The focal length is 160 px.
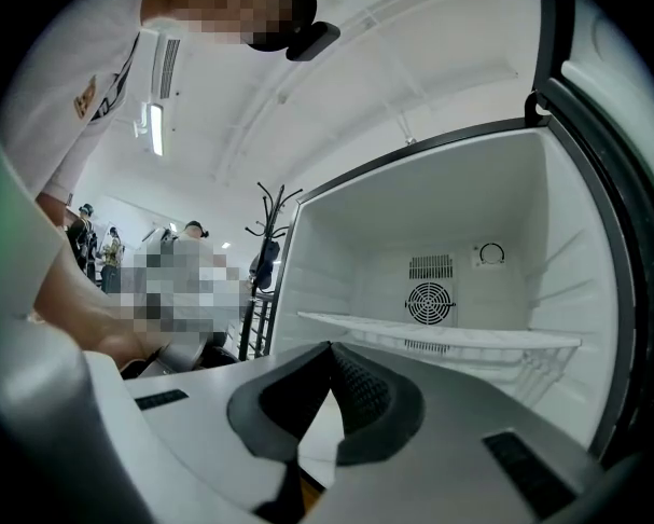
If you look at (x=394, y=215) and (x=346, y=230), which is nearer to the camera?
(x=394, y=215)

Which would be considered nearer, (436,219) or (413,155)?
(413,155)

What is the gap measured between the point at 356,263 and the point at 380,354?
34.0 cm

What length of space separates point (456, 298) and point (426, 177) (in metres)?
0.228

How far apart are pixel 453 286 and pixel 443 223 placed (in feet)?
0.403

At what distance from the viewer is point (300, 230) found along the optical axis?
0.303 m

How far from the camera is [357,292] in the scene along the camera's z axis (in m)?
0.406

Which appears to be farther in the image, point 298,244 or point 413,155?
point 298,244

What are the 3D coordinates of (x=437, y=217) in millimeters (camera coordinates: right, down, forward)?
(193, -78, 247)

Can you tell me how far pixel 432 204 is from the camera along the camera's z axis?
0.225 m

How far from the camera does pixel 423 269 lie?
322 millimetres

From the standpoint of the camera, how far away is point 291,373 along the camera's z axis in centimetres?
6.7

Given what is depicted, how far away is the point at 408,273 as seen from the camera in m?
0.344

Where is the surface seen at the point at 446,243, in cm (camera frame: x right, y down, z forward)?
(25.3, -4.0, 29.9)

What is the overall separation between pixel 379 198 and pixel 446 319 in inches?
10.03

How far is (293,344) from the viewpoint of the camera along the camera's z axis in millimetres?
270

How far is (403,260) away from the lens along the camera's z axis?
0.361m
